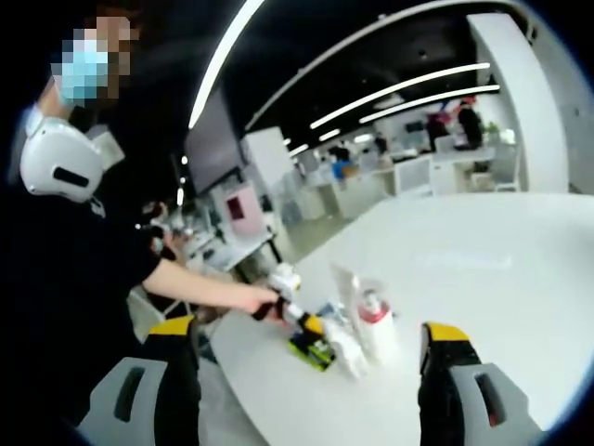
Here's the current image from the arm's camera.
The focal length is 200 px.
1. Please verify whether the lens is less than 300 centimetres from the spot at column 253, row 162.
No
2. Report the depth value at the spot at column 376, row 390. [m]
0.225 metres
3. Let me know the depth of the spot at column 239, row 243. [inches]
35.2 inches
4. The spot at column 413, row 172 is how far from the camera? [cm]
158.7 centimetres
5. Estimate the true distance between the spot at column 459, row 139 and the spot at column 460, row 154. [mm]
819 millimetres
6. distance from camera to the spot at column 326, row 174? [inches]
129.4 inches
